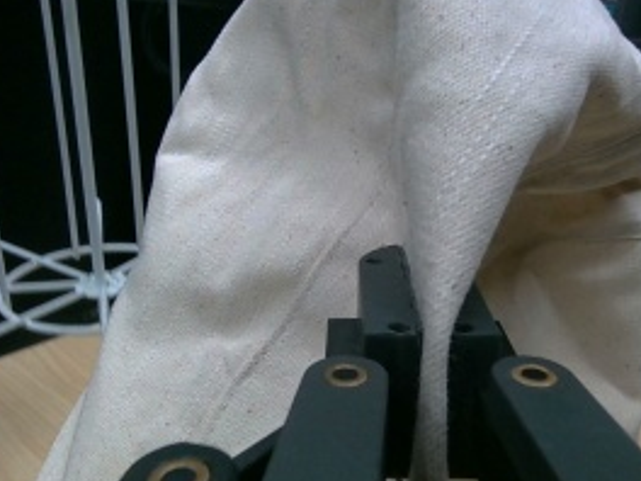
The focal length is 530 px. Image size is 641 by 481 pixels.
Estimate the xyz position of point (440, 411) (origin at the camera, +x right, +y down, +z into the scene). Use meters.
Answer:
(0.018, 0.026, 0.079)

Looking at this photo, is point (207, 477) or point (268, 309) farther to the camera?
point (268, 309)

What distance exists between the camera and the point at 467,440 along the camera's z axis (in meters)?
0.079

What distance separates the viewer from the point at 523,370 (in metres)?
0.071

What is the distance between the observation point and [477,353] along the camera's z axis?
0.258 feet

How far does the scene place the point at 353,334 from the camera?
9.2 centimetres

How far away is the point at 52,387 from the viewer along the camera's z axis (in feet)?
1.756

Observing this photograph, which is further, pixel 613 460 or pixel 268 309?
pixel 268 309

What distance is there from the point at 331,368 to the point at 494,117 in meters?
0.050

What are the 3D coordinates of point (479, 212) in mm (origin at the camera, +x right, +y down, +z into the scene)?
(27, -5, 86)

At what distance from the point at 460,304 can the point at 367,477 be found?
39 millimetres

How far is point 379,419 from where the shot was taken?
62mm

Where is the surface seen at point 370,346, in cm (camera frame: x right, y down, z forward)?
(0.8, 1.6, 8.0)

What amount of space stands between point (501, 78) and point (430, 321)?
0.146 ft

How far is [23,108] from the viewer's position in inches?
39.67

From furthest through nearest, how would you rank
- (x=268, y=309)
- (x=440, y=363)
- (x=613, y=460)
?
(x=268, y=309)
(x=440, y=363)
(x=613, y=460)

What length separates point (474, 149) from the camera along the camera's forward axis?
0.287 feet

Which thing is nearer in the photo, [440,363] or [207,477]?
[207,477]

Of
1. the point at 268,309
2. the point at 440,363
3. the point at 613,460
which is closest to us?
the point at 613,460

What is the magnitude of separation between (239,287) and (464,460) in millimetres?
94

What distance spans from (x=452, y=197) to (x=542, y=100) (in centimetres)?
2.4

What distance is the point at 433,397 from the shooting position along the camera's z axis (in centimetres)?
7.9
